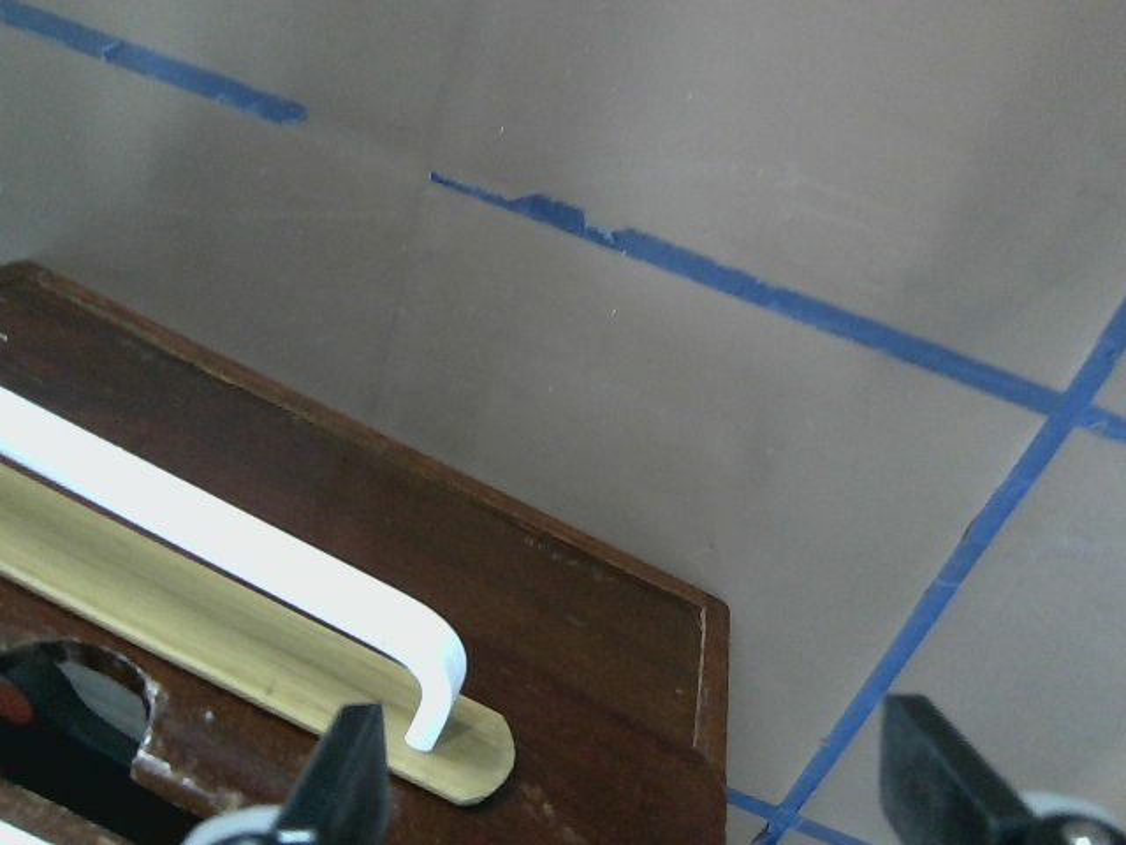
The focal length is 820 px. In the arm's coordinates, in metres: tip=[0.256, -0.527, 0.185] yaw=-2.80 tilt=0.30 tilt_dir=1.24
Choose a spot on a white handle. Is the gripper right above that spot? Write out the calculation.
White handle: pixel (153, 500)
Spot straight below the gripper: (681, 416)
Gap right in the picture ≈ -0.114 m
Gap up in the picture ≈ 0.029 m (measured parallel to the ground, though from here the point appears below the landing spot)
Picture right, in the arm's axes = (cos(yaw), sin(yaw)) = (cos(-2.80), sin(-2.80)) = (-0.942, -0.335)
Picture up, in the arm's axes = (-sin(yaw), cos(yaw)) = (0.335, -0.942)
Move = gap right × picture right + gap up × picture up = -0.114 × (-0.942, -0.335) + 0.029 × (0.335, -0.942) = (0.117, 0.011) m
Target = tip + move = (0.256, -0.527) + (0.117, 0.011) = (0.373, -0.516) m
Length of the move = √(0.117² + 0.011²) = 0.118 m
Lined up (within 0.02 m)? 0.118 ≥ 0.02, so no
